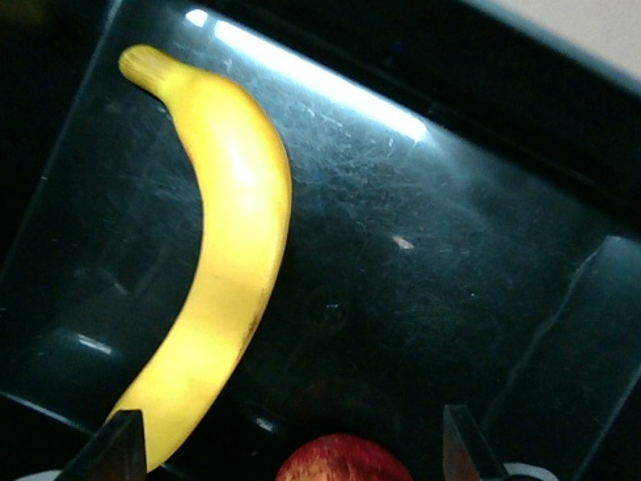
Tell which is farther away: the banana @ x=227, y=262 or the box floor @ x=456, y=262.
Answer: box floor
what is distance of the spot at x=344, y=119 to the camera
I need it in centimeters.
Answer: 23.0
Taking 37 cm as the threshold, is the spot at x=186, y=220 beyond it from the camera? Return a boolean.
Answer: false
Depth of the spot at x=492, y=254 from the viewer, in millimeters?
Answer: 240
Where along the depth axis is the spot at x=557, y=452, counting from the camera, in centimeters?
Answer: 25.5
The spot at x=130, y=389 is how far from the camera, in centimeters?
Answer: 21.8
